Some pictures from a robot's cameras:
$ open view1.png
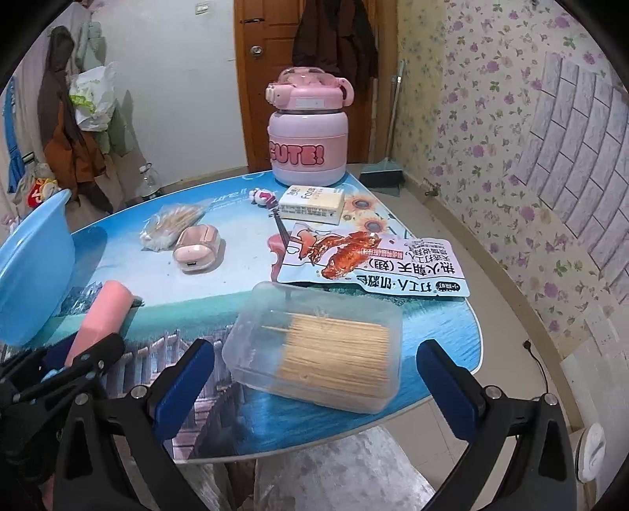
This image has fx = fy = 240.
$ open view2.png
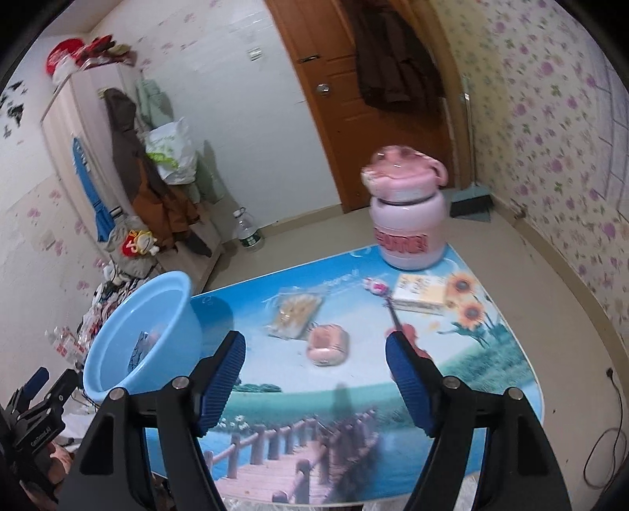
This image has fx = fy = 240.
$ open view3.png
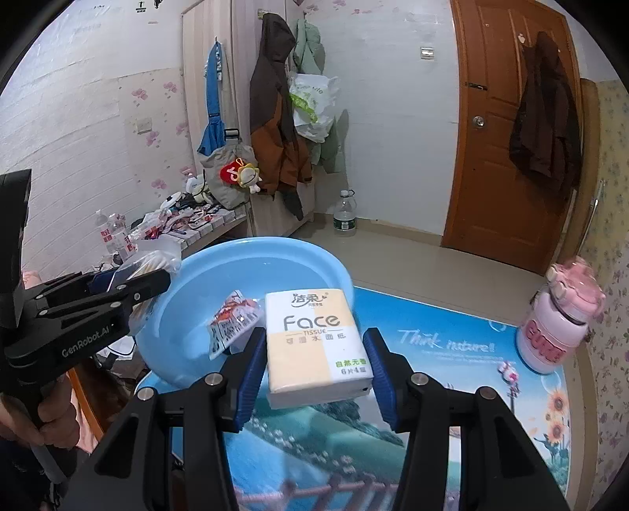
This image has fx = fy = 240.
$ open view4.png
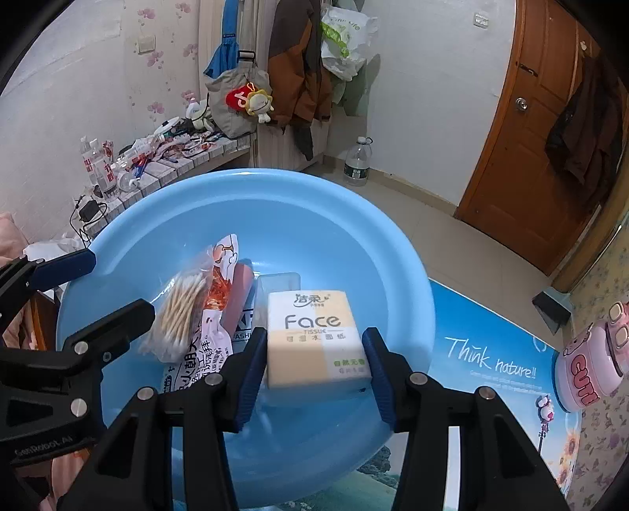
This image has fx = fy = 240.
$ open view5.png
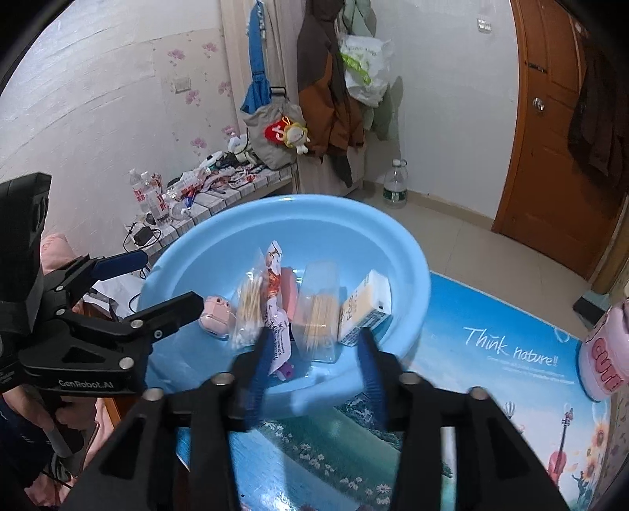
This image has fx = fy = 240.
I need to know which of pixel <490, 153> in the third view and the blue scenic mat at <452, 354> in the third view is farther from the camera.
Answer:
pixel <490, 153> in the third view
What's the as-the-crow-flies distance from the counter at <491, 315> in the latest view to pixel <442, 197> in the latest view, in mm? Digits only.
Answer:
1389
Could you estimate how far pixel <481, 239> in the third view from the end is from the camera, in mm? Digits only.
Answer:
1309
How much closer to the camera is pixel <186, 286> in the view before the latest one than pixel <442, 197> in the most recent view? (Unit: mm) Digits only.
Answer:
1193
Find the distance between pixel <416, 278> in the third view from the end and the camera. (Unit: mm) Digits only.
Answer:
1255
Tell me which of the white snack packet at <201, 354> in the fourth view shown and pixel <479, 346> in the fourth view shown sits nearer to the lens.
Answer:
white snack packet at <201, 354> in the fourth view shown
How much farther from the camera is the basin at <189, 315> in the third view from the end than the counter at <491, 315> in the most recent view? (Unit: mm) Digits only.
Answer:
70
